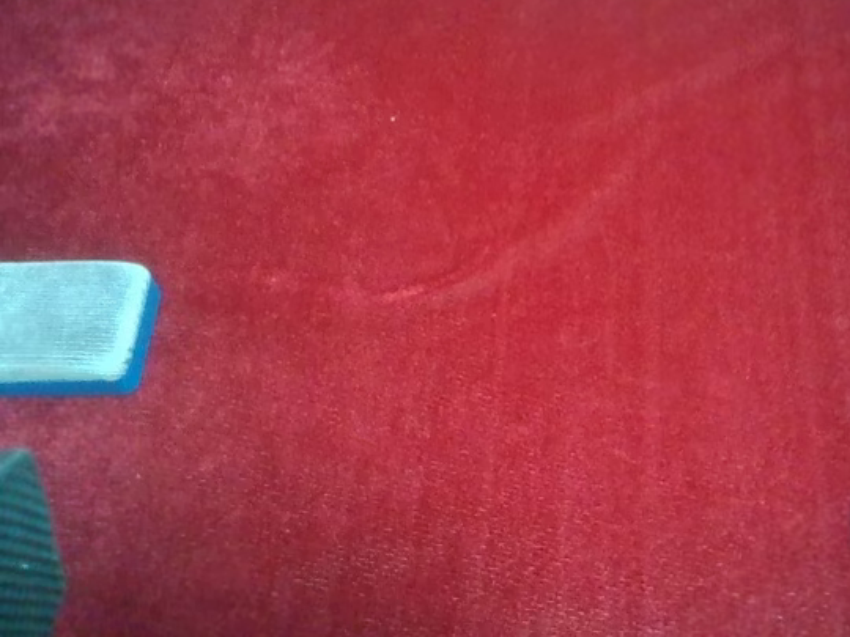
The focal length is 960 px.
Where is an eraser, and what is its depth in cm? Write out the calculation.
Position in the image: (71, 327)
Edge pixels: (80, 261), (80, 395)
Size in the image = 395 - 261 = 134 px
Actual size ≈ 5.7 cm
Distance = focal length * actual size / size in the image = 960 * 5.7 / 134 = 40.8 cm
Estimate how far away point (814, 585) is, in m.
0.35
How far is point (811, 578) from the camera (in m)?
0.35
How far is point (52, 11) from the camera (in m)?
0.54
